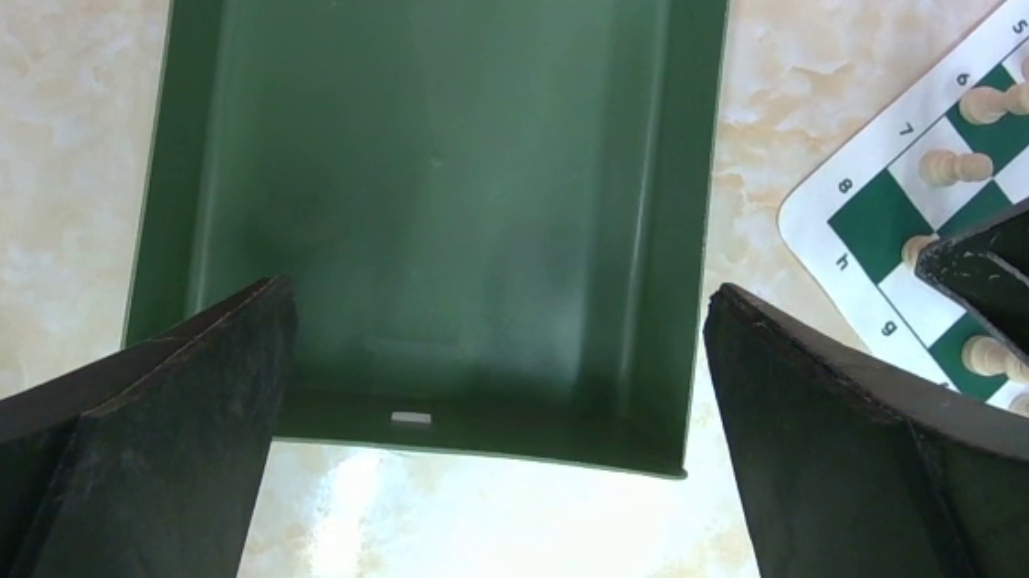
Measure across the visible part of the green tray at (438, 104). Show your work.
Real size ≈ 18.3 cm
Edges: (159, 111), (706, 181)
Apparent size = √((706 − 159)² + (181 − 111)²) = 551 px
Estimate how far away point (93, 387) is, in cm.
8.9
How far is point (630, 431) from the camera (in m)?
0.278
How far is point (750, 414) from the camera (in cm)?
12.2
